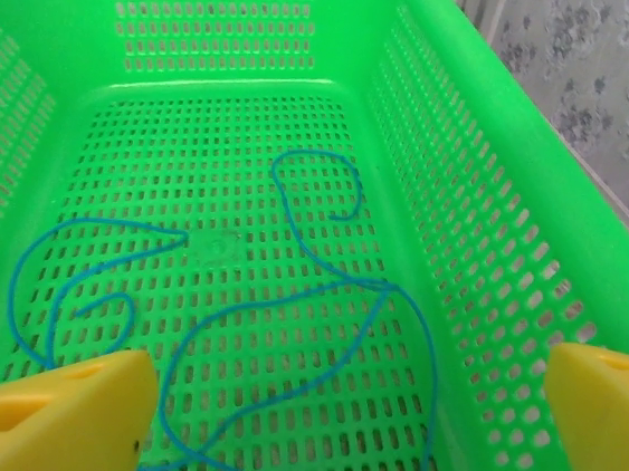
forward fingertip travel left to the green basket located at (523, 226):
64 mm.
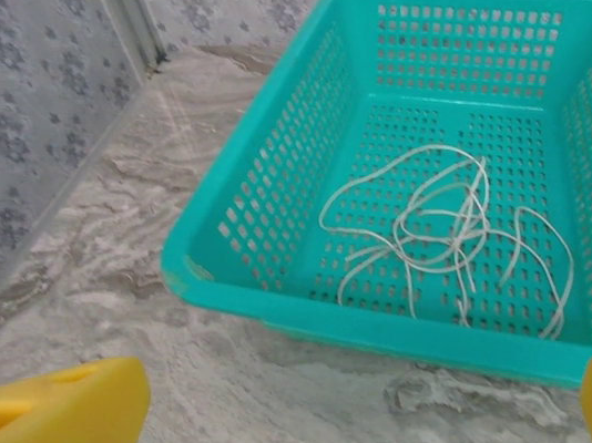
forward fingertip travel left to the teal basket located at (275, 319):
77 mm.
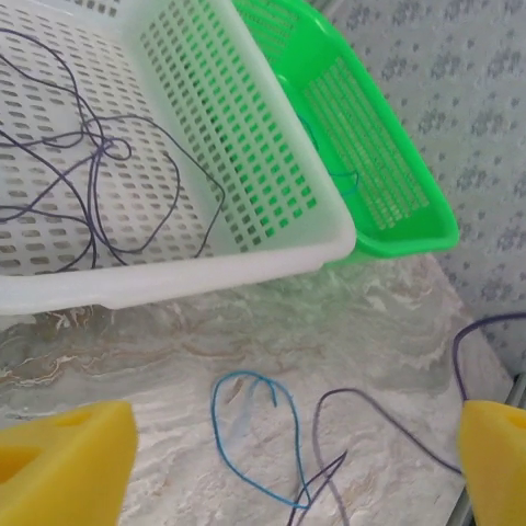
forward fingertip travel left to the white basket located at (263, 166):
277 mm.
